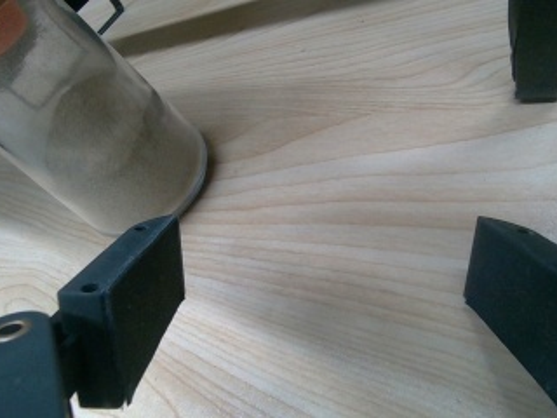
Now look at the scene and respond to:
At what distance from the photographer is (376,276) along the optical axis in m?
0.136

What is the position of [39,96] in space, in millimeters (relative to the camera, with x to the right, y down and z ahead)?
(-96, -45, 153)

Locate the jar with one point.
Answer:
(86, 131)

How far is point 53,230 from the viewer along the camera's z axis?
256 millimetres

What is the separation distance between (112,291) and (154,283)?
16mm

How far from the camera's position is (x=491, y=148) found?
145 mm

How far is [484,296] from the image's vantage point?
0.087 meters

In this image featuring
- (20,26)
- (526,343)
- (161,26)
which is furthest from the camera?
(161,26)

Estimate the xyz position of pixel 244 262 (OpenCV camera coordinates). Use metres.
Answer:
(-0.015, 0.023, 0.167)

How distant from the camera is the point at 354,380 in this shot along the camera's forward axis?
0.119m

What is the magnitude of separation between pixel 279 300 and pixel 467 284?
6.9cm

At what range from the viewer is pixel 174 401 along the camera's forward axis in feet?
0.467

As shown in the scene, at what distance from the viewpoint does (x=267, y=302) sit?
0.492ft

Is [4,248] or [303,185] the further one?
[4,248]

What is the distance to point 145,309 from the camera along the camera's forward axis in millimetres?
78

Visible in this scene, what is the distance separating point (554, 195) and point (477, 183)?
0.96 inches

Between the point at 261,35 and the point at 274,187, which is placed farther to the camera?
the point at 261,35
